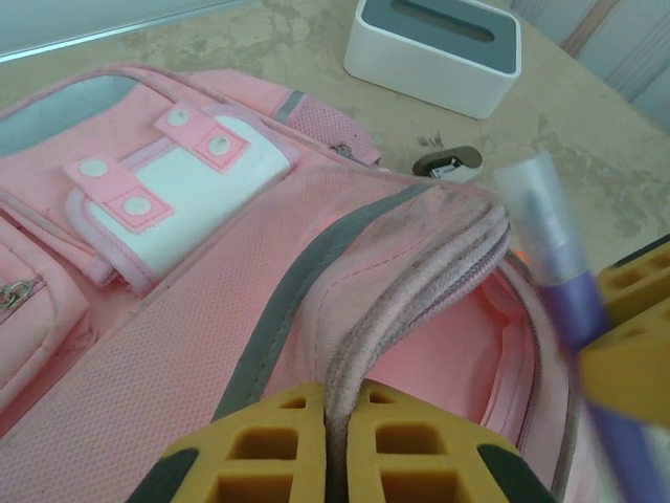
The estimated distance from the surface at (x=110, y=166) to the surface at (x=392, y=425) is 20 centimeters.
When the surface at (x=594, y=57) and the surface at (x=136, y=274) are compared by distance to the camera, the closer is the surface at (x=136, y=274).
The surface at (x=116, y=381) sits 17 centimeters from the camera.
